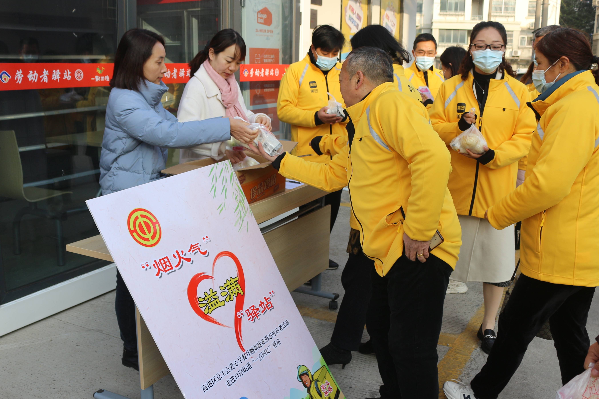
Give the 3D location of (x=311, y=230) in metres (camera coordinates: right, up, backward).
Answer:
(0.09, -0.22, -3.75)

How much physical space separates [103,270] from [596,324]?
378 cm

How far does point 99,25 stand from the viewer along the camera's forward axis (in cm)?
413

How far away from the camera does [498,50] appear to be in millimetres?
3299

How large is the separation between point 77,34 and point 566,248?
3538 mm

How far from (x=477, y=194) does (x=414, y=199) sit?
144 cm

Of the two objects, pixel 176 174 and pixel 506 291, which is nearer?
pixel 176 174

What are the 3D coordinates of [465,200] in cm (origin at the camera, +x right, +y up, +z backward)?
(105, 0, -338)

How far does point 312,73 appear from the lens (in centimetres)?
404

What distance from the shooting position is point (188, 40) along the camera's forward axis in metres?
5.03

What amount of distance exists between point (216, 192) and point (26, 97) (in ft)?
6.47

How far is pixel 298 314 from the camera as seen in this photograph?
2.79 meters

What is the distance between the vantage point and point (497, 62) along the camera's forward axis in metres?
3.29

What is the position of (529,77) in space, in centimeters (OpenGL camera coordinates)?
(201, 107, -469)

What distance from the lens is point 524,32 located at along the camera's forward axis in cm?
6034

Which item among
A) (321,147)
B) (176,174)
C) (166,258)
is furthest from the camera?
(321,147)

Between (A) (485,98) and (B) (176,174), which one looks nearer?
(B) (176,174)

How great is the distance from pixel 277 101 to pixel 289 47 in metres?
2.35

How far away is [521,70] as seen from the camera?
182 ft

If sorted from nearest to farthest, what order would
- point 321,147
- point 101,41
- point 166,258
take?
point 166,258, point 321,147, point 101,41

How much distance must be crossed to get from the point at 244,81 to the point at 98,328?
128 inches

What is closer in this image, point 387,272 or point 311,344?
point 387,272

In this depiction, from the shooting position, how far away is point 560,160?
2247 millimetres
